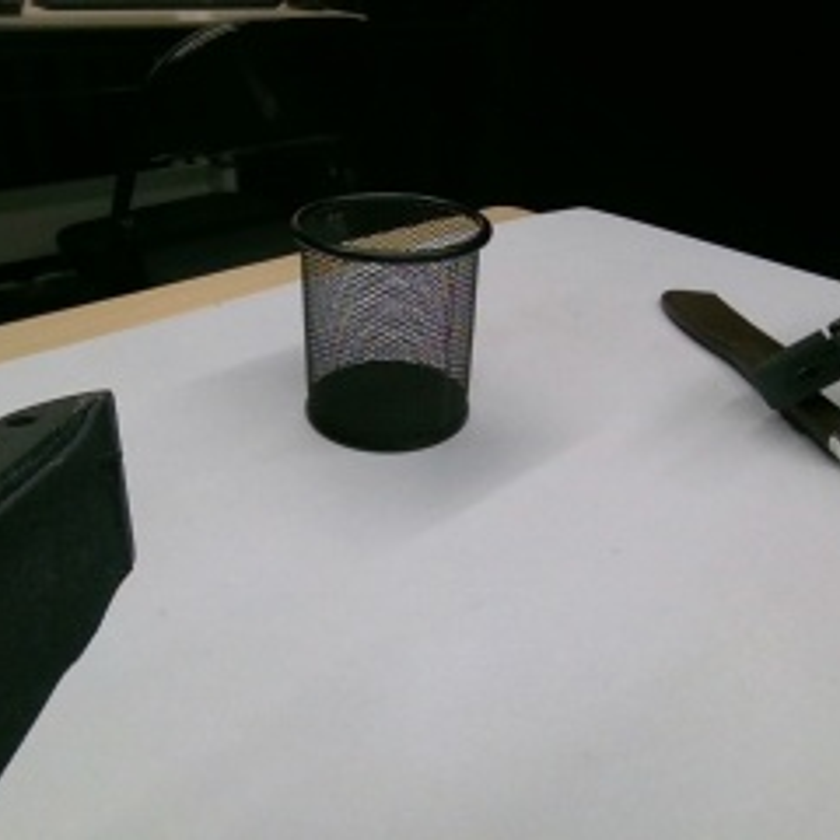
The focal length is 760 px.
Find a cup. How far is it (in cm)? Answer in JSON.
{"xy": [358, 348], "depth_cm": 33.4}
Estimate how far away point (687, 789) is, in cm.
22.0
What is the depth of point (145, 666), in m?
0.248
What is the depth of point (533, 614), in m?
0.277
